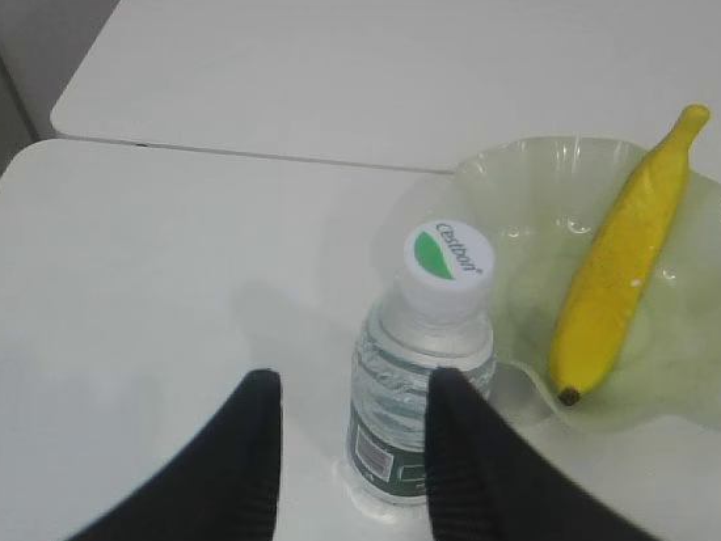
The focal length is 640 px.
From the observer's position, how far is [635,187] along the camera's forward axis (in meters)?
0.426

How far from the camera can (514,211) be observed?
17.84 inches

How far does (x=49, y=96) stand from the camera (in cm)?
122.7

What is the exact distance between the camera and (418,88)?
22.58 inches

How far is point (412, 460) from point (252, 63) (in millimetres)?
424

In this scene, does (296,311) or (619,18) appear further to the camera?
(619,18)

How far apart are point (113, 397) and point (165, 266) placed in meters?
0.098

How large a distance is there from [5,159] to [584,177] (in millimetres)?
1170

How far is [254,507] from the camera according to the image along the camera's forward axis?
0.092 m

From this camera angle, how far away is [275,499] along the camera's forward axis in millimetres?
114

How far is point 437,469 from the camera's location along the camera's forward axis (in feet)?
0.358

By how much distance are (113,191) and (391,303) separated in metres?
0.310

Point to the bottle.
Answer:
(426, 371)

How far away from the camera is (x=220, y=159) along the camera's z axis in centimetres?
50.2

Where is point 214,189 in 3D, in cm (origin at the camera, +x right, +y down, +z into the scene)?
(-11.0, -6.1, 48.0)

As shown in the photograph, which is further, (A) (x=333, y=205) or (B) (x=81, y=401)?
(A) (x=333, y=205)

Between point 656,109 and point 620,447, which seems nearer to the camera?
point 620,447

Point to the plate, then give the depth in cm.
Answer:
[523, 235], 45.8 cm

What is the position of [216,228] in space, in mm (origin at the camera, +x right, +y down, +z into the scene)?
(-102, -30, 456)
